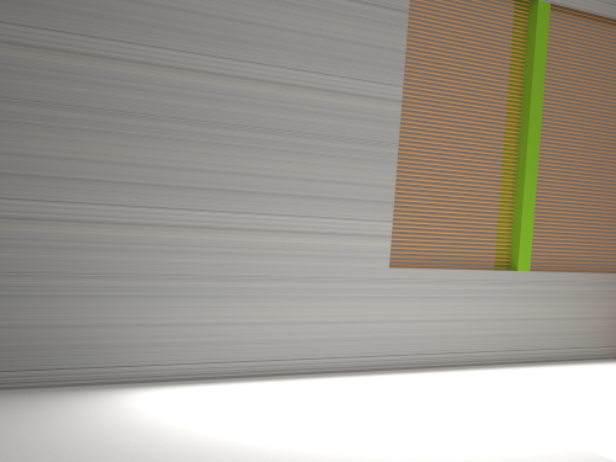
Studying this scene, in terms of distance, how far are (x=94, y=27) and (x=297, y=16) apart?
1.38 metres

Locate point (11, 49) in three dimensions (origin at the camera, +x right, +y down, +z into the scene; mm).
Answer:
(-1470, -899, 5285)

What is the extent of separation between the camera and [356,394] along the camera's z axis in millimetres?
6173

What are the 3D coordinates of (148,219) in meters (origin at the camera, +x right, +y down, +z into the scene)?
(-0.87, -0.06, 5.88)

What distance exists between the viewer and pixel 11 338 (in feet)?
17.8

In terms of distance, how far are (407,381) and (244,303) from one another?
1178mm

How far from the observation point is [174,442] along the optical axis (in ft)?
15.3

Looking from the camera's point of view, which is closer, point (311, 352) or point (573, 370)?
point (311, 352)

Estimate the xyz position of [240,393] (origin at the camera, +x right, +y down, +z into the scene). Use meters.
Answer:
(-0.36, 0.87, 5.89)

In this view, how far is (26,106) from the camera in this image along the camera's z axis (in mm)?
5360

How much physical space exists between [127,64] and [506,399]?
290 centimetres

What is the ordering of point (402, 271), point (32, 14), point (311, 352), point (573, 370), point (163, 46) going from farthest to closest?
point (573, 370) → point (402, 271) → point (311, 352) → point (163, 46) → point (32, 14)

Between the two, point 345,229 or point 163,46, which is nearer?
point 163,46

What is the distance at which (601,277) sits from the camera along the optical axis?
854cm

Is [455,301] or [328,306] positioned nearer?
[328,306]

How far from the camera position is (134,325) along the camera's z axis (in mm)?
5876

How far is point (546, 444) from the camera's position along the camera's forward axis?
17.5 feet

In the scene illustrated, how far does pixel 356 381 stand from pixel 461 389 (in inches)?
24.6

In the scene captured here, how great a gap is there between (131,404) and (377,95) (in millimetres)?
2657

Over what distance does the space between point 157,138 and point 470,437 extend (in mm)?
2248

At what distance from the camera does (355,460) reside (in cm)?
466

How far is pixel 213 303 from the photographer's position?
244 inches

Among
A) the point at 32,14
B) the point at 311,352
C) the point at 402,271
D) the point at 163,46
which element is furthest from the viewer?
the point at 402,271
